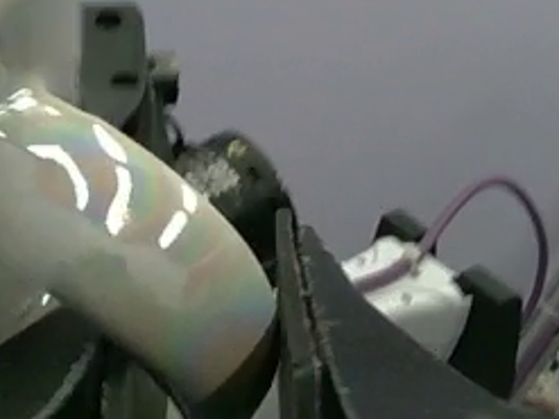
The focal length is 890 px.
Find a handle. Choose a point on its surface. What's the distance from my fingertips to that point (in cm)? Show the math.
Where the fingertips would meet: pixel (218, 287), depth ≈ 14.8 cm
Handle: pixel (39, 184), depth ≈ 10.1 cm
Ahead = object depth - fingertip depth = 10.1 - 14.8 = -4.7 cm
Right of the fingertips ≈ -1.8 cm
Down from the fingertips ≈ -1.9 cm
Straight-line distance = sqrt(ahead^2 + right^2 + down^2) = sqrt((-4.7)^2 + (-1.8)^2 + (-1.9)^2) = 5.4 cm
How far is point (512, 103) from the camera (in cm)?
78.7
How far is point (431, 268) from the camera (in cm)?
49.4
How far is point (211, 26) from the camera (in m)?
0.748
